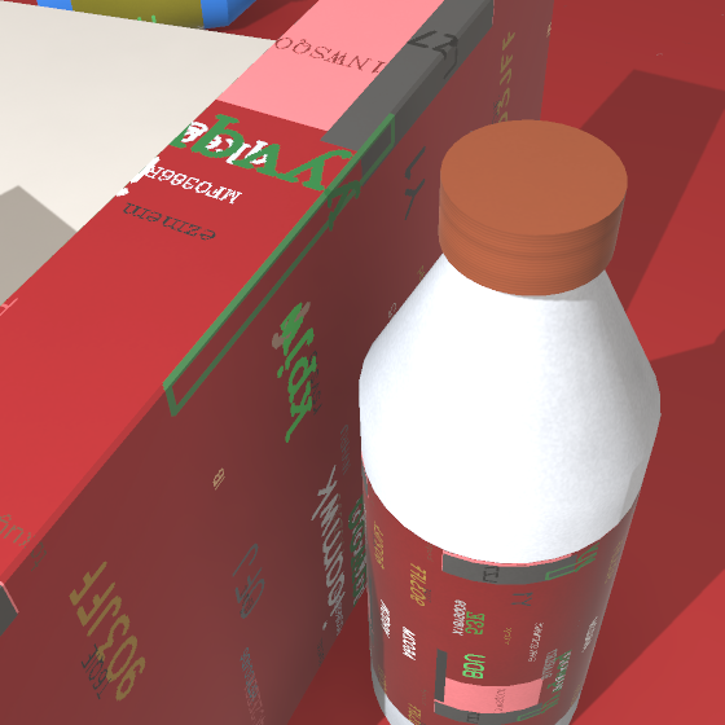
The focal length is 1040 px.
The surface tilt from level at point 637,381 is 64 degrees.
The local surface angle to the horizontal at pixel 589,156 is 0 degrees.
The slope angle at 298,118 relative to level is 0 degrees.
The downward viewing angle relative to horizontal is 48 degrees.
